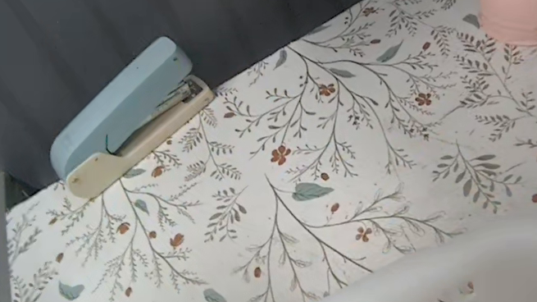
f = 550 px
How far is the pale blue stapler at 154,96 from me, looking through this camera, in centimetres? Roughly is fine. Around 48 cm.
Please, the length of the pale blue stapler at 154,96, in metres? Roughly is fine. I'd put the pale blue stapler at 154,96 at 0.14 m.
